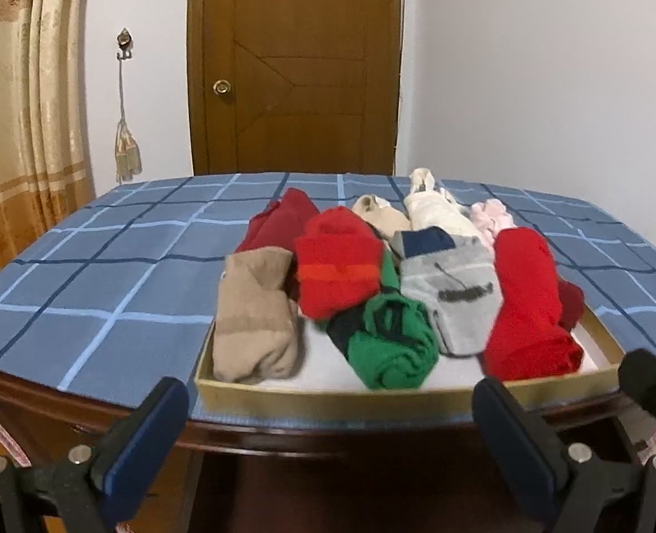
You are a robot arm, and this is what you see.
the green roll near (x=389, y=343) or the spot at (x=285, y=286) nearer camera: green roll near (x=389, y=343)
camera depth of the brown door near (x=300, y=40) (cm): 111.4
camera-to-bright red roll near (x=339, y=259) distance (cm): 21.1
the beige roll near (x=255, y=320) observed depth (cm): 19.2
lens-to-blue checked cloth near (x=104, y=281) distance (cm): 30.3
the green roll near (x=389, y=343)–the brown door near (x=300, y=40) distance (cm): 131.0
